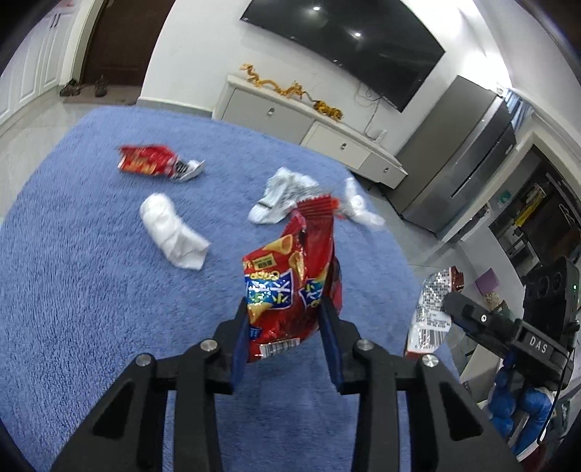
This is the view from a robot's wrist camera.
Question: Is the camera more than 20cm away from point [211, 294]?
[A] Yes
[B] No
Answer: [B] No

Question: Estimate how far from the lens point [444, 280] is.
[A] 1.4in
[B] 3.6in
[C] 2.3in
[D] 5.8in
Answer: [D] 5.8in

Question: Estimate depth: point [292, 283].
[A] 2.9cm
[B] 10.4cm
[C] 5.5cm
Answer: [B] 10.4cm

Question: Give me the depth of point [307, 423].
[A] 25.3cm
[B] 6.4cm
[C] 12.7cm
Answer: [C] 12.7cm

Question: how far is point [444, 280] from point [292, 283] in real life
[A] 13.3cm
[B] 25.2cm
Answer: [A] 13.3cm

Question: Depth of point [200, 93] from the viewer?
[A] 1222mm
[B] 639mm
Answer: [A] 1222mm

